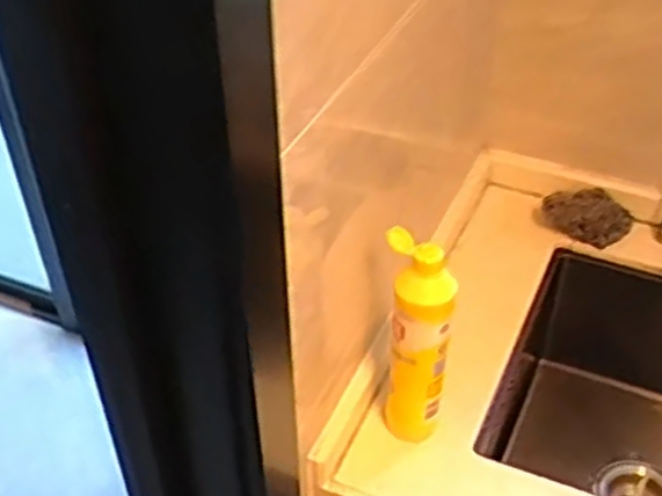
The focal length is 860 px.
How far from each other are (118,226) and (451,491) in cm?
47.4

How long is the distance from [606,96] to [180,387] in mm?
736

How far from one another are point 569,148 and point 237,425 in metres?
0.724

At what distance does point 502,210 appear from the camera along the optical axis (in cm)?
122.8

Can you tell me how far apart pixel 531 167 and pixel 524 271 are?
0.149m

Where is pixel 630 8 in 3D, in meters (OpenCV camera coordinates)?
(0.353, -0.282, 1.023)

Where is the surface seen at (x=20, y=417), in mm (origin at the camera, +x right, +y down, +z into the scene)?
(-670, 367, 1846)

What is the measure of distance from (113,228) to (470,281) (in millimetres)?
838

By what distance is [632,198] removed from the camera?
113.9 centimetres

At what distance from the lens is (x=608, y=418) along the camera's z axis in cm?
121.8

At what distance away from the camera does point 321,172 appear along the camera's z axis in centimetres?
127.8

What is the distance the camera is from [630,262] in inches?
43.10

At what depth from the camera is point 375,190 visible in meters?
1.290

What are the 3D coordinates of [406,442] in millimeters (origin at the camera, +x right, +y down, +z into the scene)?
(79, 203, 884)

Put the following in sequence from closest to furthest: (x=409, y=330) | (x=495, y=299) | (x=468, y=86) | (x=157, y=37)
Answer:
1. (x=157, y=37)
2. (x=409, y=330)
3. (x=468, y=86)
4. (x=495, y=299)

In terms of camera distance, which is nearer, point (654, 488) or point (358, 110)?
point (654, 488)

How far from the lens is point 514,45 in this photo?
1.100 m

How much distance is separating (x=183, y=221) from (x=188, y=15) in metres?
0.136

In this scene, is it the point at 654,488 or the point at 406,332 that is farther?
the point at 654,488

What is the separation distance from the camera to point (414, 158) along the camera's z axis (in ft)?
4.137

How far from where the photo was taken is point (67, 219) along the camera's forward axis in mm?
532

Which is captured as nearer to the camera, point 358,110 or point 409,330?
point 409,330

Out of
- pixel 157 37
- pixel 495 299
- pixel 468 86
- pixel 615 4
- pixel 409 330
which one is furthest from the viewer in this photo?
pixel 495 299
